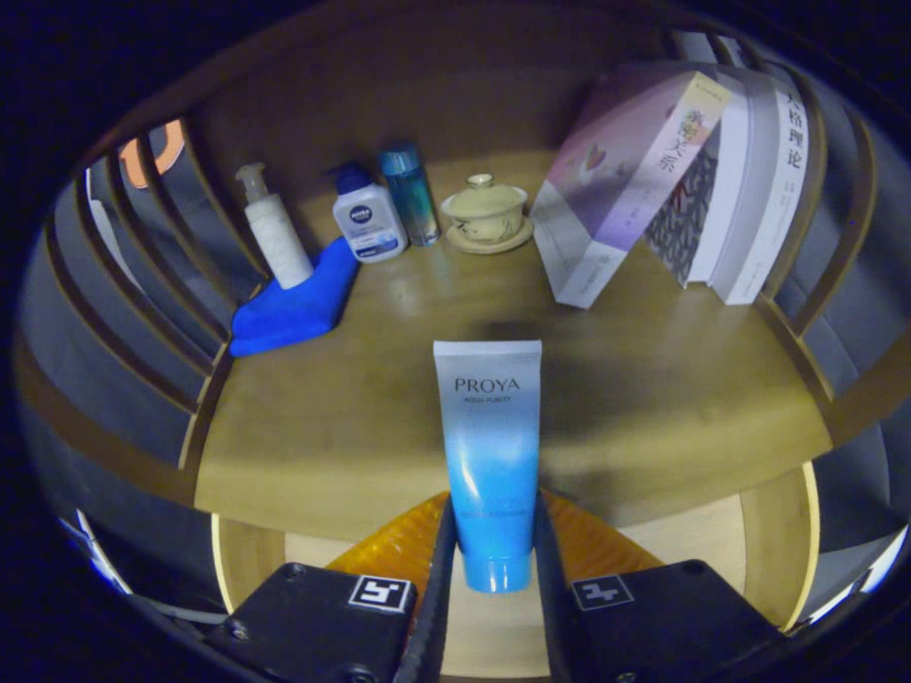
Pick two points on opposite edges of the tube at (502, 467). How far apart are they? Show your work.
True size ≈ 3.4 cm
Edges: (447, 467), (537, 467)
Size in pixels = 537 - 447 = 90 px
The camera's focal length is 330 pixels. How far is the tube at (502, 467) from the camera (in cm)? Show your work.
Distance = focal length * true size / size in pixels = 330 * 3.4 / 90 = 12.5 cm
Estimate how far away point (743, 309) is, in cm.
23.1
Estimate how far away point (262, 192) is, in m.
0.219
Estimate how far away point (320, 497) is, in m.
0.177
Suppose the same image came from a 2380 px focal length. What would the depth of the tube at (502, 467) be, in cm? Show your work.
Distance = focal length * true size / size in pixels = 2380 * 3.4 / 90 = 89.9 cm
